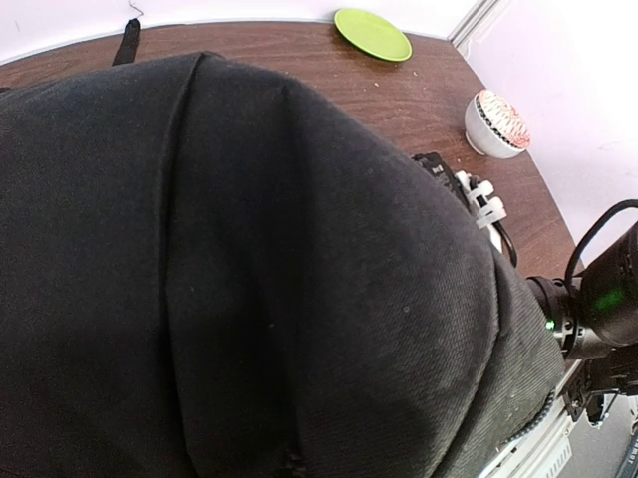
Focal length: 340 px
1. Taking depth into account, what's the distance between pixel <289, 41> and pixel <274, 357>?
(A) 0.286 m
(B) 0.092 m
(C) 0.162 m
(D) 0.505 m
D
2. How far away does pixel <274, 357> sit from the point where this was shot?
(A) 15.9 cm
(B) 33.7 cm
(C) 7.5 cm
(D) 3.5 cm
C
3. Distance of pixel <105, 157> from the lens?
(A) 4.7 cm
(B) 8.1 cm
B
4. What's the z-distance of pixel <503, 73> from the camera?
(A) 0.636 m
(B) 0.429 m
A
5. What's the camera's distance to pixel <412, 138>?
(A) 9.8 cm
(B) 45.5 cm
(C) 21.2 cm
B
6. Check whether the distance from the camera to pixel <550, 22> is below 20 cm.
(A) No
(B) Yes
A
